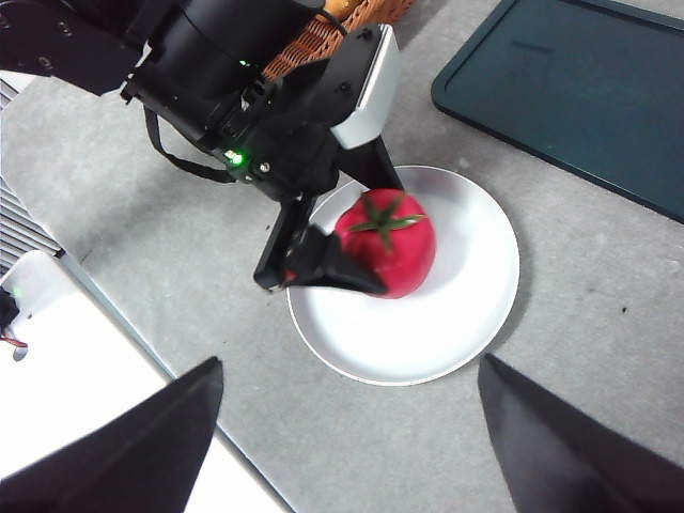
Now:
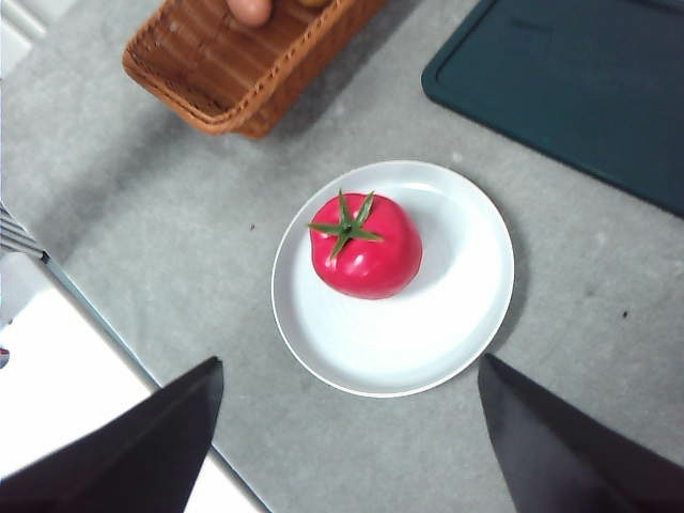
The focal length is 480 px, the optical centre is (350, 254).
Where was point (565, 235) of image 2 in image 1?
[568, 236]
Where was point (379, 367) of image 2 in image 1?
[390, 359]
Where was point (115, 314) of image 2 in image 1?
[133, 309]
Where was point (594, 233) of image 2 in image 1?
[595, 234]
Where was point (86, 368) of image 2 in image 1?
[103, 360]
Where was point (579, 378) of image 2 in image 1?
[581, 370]
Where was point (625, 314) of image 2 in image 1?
[624, 310]
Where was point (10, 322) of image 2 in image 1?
[29, 317]
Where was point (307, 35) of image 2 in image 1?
[324, 47]
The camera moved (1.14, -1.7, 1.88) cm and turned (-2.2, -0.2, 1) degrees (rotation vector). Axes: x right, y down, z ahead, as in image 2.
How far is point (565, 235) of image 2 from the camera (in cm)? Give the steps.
In image 1: (568, 236)
Lens distortion: small
Corrected for the turn = (568, 236) rotated by (2.2, 0.2, -1) degrees = (570, 214)
Parallax in y = 214 - 235 = -21 px
Pixels from centre = 214 - 254 = -40 px
Depth = (focal length * move down - pixels from centre * move ahead) / parallax = (480 * (-1.7) - (-40) * 1.88) / (-21) = (-816 - (-75.2)) / (-21) = -740.8 / (-21) = 35.3 cm
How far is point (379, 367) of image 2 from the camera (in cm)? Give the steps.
In image 1: (390, 359)
Lens distortion: small
Corrected for the turn = (390, 359) rotated by (2.2, 0.2, -1) degrees = (393, 339)
Parallax in y = 339 - 367 = -28 px
Pixels from centre = 339 - 254 = 85 px
Depth = (focal length * move down - pixels from centre * move ahead) / parallax = (480 * (-1.7) - 85 * 1.88) / (-28) = (-816 - 159.8) / (-28) = -975.8 / (-28) = 34.9 cm
